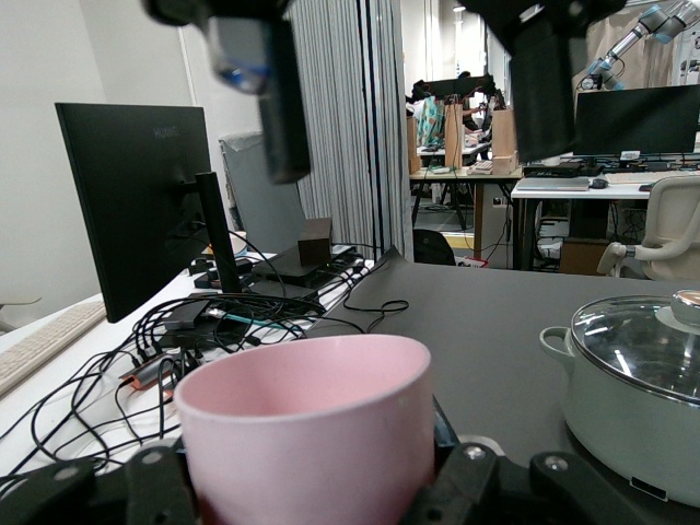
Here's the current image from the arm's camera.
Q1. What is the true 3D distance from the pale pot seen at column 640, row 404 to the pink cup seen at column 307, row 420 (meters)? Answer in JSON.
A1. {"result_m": 0.454}

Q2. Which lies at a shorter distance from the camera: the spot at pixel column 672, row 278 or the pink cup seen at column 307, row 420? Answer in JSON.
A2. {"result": "pink cup seen at column 307, row 420"}

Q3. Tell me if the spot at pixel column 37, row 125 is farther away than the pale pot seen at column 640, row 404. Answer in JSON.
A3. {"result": true}

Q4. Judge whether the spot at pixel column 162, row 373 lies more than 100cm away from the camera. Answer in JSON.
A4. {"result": false}

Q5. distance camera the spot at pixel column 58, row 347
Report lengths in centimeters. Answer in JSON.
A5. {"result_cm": 88.7}

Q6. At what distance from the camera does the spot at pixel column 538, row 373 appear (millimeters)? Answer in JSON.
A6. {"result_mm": 667}

